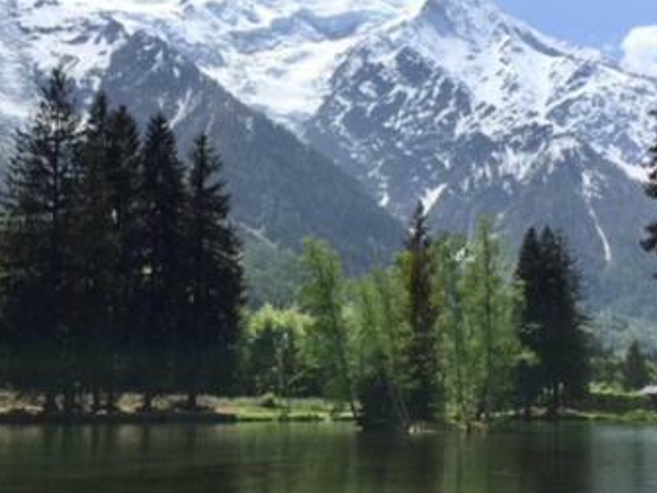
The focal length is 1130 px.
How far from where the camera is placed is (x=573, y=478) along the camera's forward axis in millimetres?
46824

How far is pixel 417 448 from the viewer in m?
65.8

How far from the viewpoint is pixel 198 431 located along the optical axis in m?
71.3

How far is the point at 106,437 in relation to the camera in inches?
2485

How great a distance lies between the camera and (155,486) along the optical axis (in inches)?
1519

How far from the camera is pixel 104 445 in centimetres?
5739

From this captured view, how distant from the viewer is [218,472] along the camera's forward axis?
1754 inches

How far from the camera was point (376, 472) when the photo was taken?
47892 millimetres

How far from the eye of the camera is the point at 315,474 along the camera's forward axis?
45.4m
